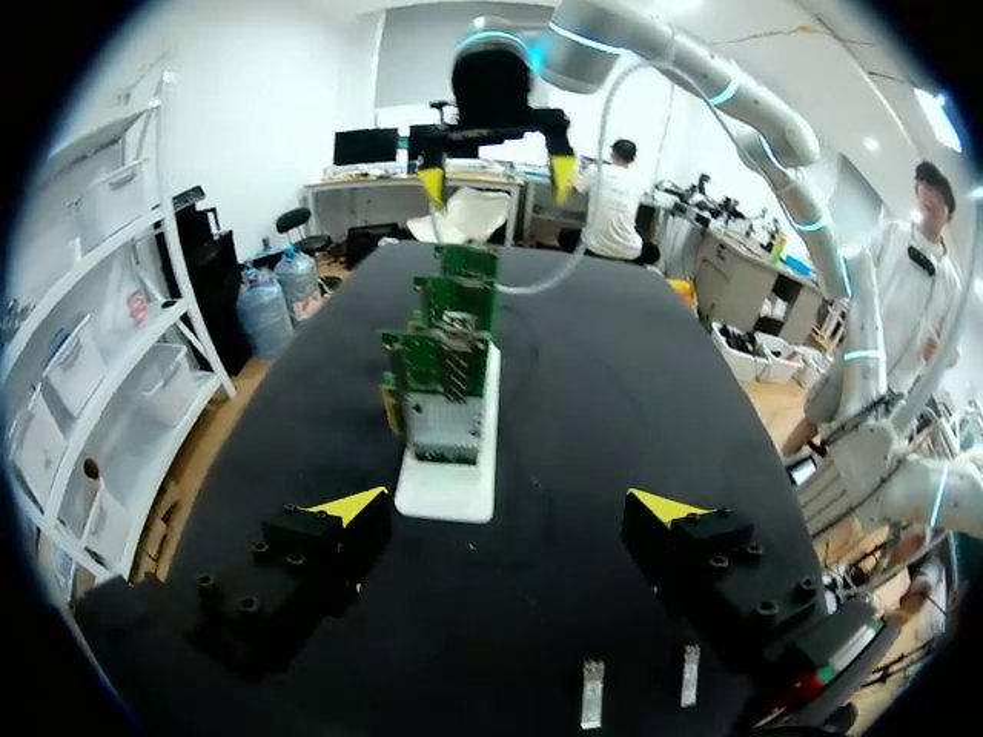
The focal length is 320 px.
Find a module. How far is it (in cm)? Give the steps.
Location: (438, 356)
Edge pixels: (385, 346), (487, 357)
Apparent size = √((487 - 385)² + (357 - 346)²) = 103 px
Actual size ≈ 6.0 cm
Depth = focal length · actual size / apparent size = 320 · 6.0 / 103 = 18.6 cm
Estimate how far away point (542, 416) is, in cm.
33.6
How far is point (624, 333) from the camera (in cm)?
47.8
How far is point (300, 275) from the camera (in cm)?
143.4
